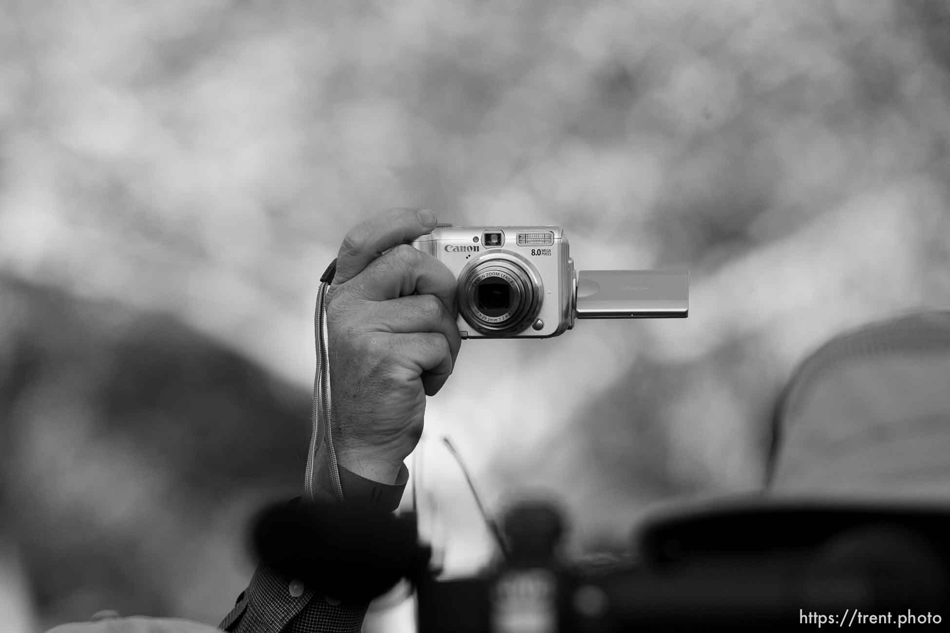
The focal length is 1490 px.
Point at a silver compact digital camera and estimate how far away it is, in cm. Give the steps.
Location: (541, 283)
Endpoints: (412, 245), (688, 306)
Apparent size = √((688 - 412)² + (306 - 245)²) = 283 px
Real size ≈ 16.7 cm
Depth = focal length × real size / apparent size = 1490 × 16.7 / 283 = 87.9 cm
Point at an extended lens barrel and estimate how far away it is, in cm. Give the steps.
Location: (500, 294)
Endpoints: (459, 302), (542, 287)
Apparent size = √((542 - 459)² + (302 - 287)²) = 84 px
Real size ≈ 5.0 cm
Depth = focal length × real size / apparent size = 1490 × 5.0 / 84 = 88.7 cm
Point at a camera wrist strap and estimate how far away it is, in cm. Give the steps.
Location: (321, 400)
Endpoints: (312, 500), (334, 259)
Apparent size = √((334 - 312)² + (500 - 259)²) = 242 px
Real size ≈ 14.2 cm
Depth = focal length × real size / apparent size = 1490 × 14.2 / 242 = 87.4 cm
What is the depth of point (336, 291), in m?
0.878
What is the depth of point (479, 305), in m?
0.873
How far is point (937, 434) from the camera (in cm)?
47.3
